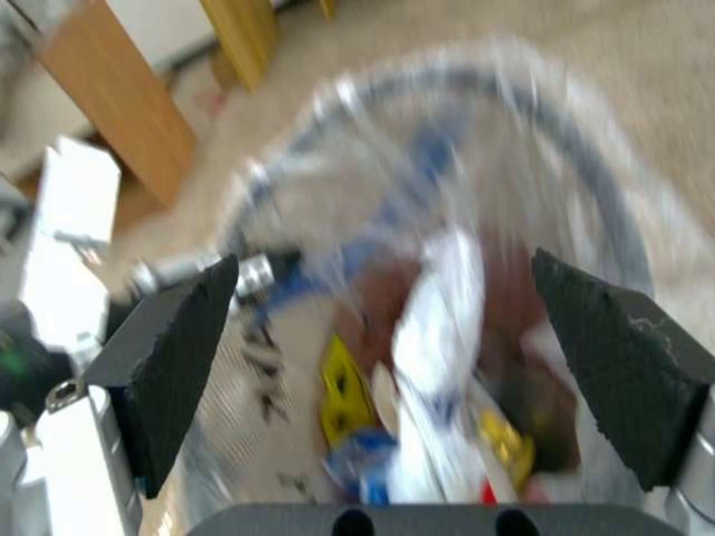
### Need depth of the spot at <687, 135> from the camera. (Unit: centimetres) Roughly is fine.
approximately 60 cm

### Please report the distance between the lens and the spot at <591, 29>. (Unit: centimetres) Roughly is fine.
approximately 83 cm

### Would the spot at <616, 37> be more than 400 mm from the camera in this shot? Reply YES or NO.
YES

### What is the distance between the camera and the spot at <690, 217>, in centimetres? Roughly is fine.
approximately 53 cm

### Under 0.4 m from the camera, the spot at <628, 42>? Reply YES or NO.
NO

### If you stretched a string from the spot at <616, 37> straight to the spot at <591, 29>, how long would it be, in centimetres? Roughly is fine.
approximately 6 cm

